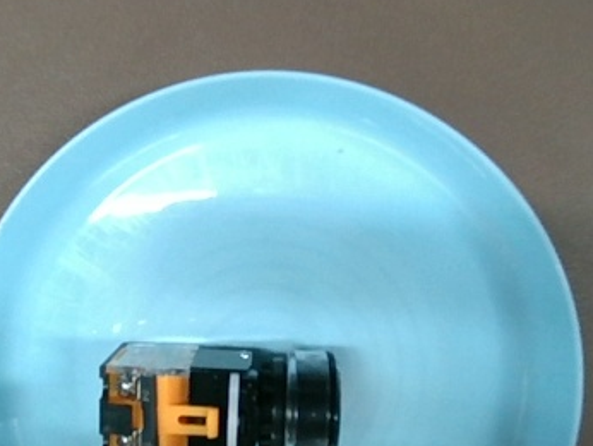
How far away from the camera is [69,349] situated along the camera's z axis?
203 millimetres

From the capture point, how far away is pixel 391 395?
20.8 cm

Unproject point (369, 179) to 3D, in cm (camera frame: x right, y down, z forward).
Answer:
(2.2, -1.3, 20.4)

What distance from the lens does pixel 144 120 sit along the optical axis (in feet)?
0.635

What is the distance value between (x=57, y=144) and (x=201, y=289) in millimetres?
64

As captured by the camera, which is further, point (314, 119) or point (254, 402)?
point (314, 119)

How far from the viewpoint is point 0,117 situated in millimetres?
207

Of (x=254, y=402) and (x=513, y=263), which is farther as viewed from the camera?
(x=513, y=263)

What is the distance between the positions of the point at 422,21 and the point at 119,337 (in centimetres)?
13.6

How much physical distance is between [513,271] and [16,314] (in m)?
0.151

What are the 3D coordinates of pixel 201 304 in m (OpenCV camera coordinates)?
(-0.030, 0.026, 0.206)

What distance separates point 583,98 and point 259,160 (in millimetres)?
102

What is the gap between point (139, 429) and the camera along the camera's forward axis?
175 millimetres

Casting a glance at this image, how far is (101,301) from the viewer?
0.204m

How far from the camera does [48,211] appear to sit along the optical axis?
194 mm

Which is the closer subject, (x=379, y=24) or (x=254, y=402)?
(x=254, y=402)

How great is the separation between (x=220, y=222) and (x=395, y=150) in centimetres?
5.6

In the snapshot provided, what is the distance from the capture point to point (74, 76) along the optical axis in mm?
208

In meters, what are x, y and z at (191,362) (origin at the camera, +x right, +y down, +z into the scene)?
(-0.030, 0.040, 0.184)

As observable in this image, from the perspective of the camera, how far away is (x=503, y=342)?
206mm

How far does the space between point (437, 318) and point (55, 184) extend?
122mm
